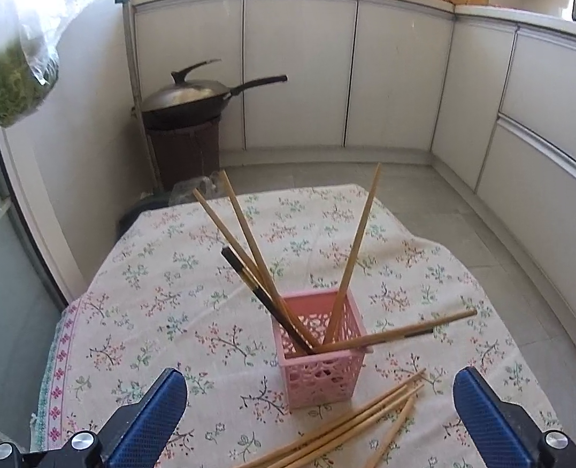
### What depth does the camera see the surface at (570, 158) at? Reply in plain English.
The depth of the surface at (570, 158) is 23.7 inches.

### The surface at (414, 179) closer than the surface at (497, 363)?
no

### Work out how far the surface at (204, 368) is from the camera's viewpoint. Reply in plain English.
Along the camera's viewing axis, the surface at (204, 368) is 13.6 inches out.

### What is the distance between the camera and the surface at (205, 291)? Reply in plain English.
Measured from the camera, the surface at (205, 291) is 17.3 inches away.

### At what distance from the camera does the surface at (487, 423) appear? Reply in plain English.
From the viewpoint of this photo, the surface at (487, 423) is 2.8 inches away.

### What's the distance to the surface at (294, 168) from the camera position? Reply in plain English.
Measured from the camera, the surface at (294, 168) is 54.0 inches away.

